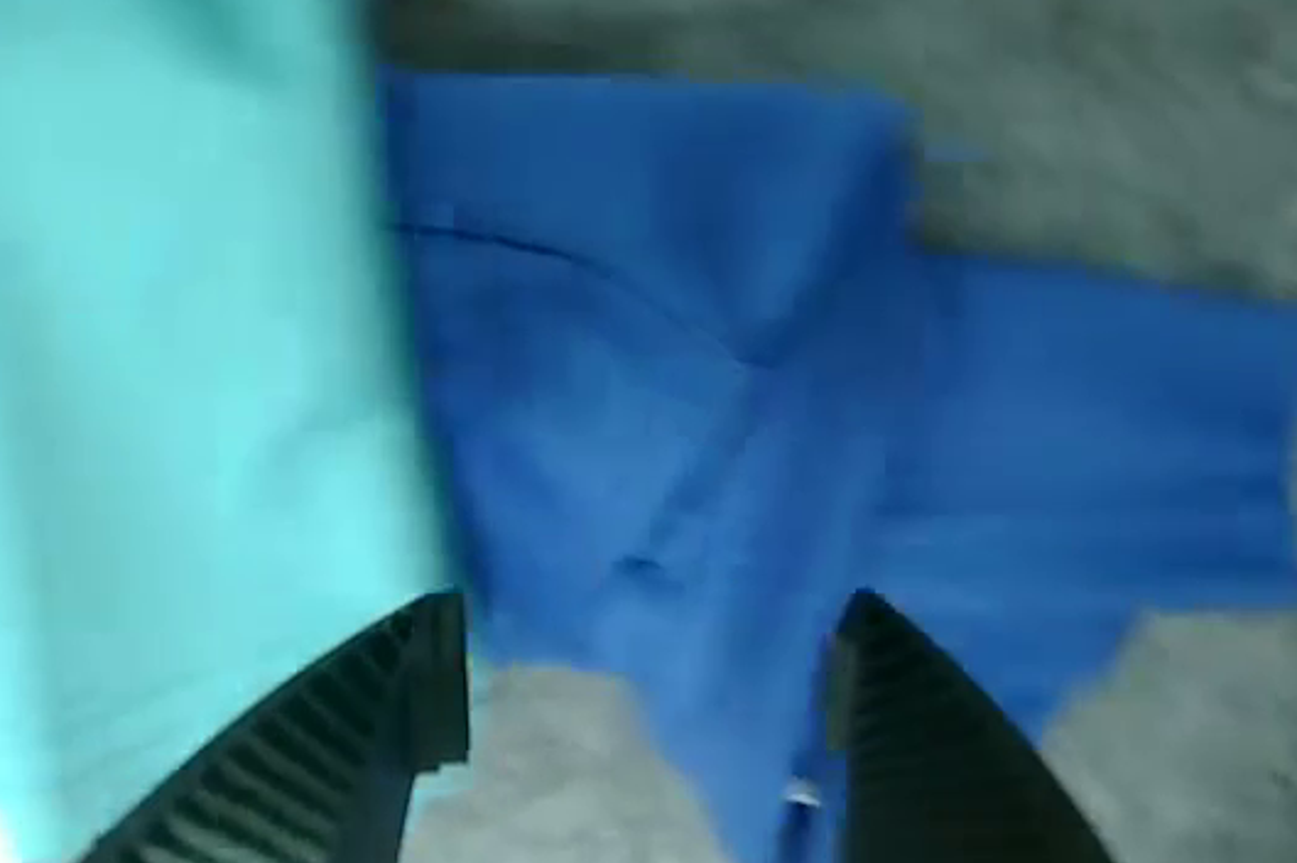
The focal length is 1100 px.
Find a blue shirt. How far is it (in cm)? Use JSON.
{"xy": [731, 413], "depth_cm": 14.7}
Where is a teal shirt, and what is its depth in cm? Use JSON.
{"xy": [40, 342], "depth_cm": 13.0}
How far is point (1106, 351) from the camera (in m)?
0.160
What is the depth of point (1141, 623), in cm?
18.5
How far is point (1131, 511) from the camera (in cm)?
16.5
